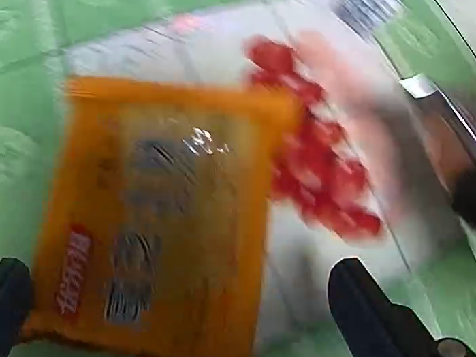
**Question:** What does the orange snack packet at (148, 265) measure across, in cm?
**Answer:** The orange snack packet at (148, 265): about 7.2 centimeters.

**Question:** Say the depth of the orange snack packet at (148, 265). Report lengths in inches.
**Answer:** Around 5.1 inches.

